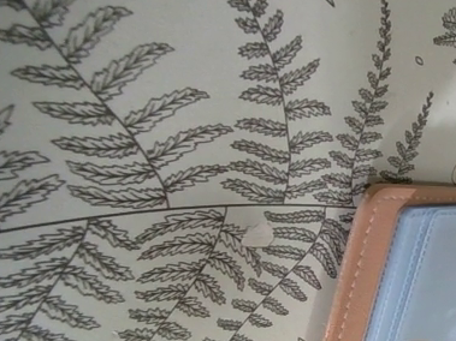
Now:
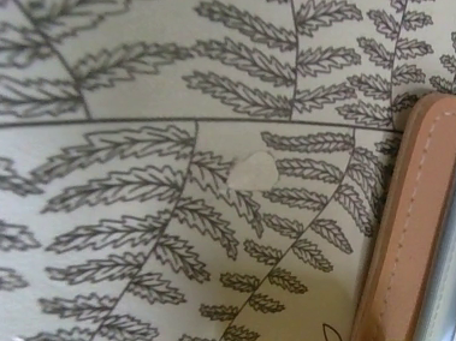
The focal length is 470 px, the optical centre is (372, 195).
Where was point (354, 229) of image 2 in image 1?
[323, 273]
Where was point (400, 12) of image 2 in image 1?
[358, 133]
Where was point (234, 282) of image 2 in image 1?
[240, 305]
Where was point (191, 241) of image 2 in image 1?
[216, 278]
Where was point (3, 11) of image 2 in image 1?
[135, 156]
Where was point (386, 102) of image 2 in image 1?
[348, 189]
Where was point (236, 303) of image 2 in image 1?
[240, 319]
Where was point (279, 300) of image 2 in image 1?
[269, 319]
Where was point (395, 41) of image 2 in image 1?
[355, 151]
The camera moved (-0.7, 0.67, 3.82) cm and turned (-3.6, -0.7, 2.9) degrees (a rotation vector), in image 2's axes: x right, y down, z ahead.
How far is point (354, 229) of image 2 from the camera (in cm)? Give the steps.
Same point in image 1: (323, 273)
Lens distortion: small
With the camera's turn undone = (323, 273) rotated by (3.6, 0.7, -2.9) degrees = (332, 245)
Disparity in x = 332 − 354 = -22 px
Pixels from centre = 332 − 372 = -40 px
Depth = (focal length × move right − pixels from centre × move ahead) / disparity = (470 × (-0.7) − (-40) × 3.82) / (-22) = (-329 − (-152.8)) / (-22) = -176.2 / (-22) = 8.0 cm
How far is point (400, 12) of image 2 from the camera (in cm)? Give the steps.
Same point in image 1: (358, 133)
Lens distortion: small
With the camera's turn undone = (358, 133) rotated by (3.6, 0.7, -2.9) degrees = (360, 103)
Disparity in y = 103 − 12 = 91 px
Pixels from centre = 103 − 195 = -92 px
Depth = (focal length × move down − pixels from centre × move ahead) / disparity = (470 × 0.67 − (-92) × 3.82) / 91 = (314.9 − (-351.44)) / 91 = 666.34 / 91 = 7.3 cm
